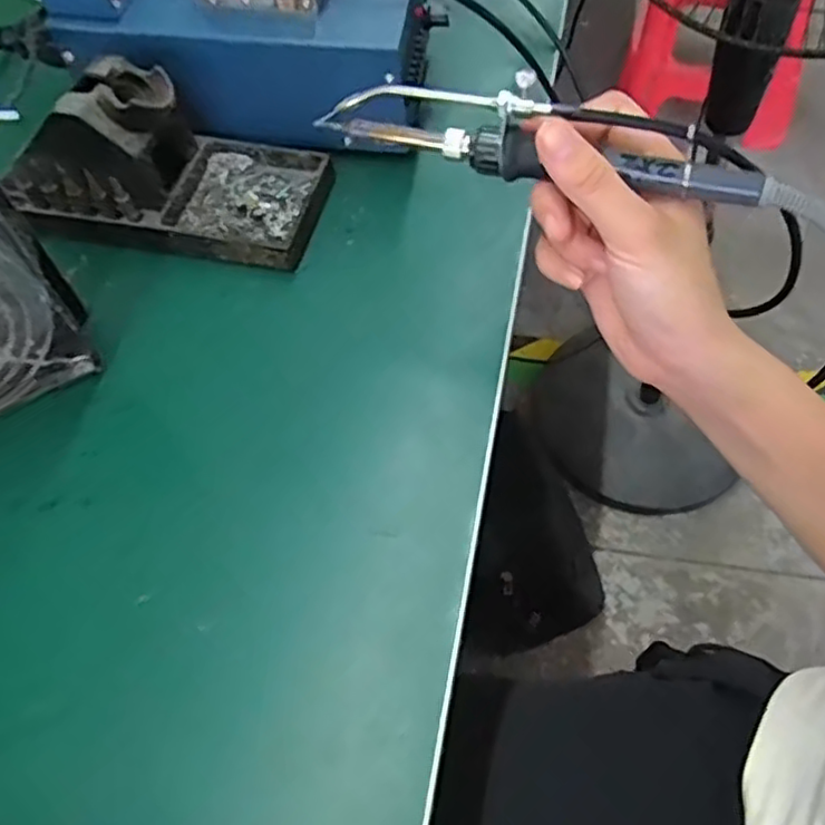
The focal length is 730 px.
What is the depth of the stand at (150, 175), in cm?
37.1
